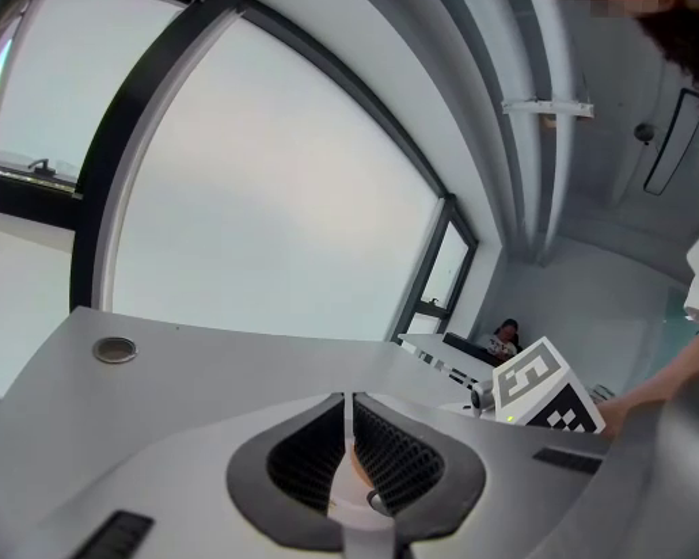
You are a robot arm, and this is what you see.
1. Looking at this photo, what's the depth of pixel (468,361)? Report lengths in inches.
37.4
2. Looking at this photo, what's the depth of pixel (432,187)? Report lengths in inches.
51.0
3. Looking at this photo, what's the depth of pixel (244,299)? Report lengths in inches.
29.3
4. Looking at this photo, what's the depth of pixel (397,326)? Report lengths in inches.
56.1
